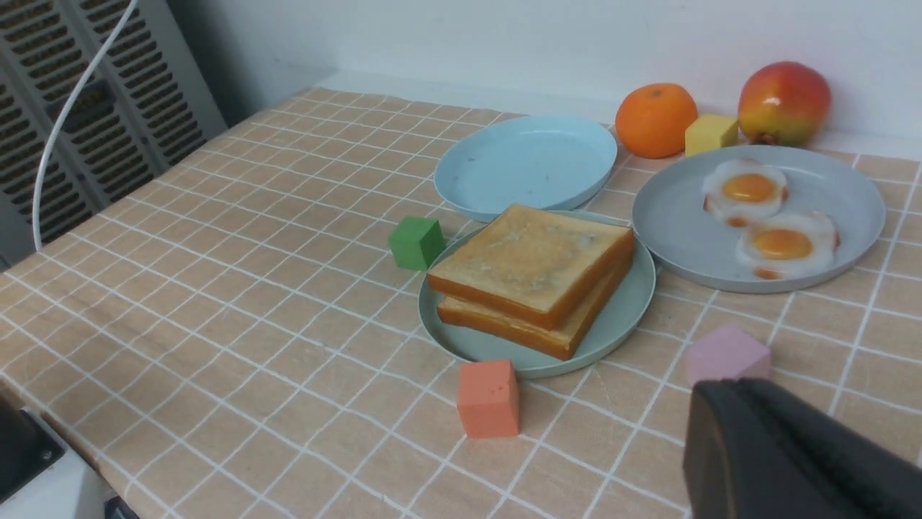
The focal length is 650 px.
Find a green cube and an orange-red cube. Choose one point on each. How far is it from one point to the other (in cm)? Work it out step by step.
Green cube: at (418, 240), depth: about 56.5 cm
Orange-red cube: at (488, 388), depth: about 41.8 cm
Difference in the image plane: about 11.7 cm
Depth difference = 56.5 - 41.8 = 14.7 cm
Straight-line distance = sqrt(difference in the image plane^2 + depth difference^2) = sqrt(11.7^2 + 14.7^2) = 18.8 cm
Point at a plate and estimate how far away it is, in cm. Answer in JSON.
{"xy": [686, 238], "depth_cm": 53.9}
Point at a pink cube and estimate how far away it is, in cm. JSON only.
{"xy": [728, 355], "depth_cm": 39.8}
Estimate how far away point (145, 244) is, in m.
0.735
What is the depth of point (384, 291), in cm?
57.5
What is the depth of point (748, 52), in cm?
62.2
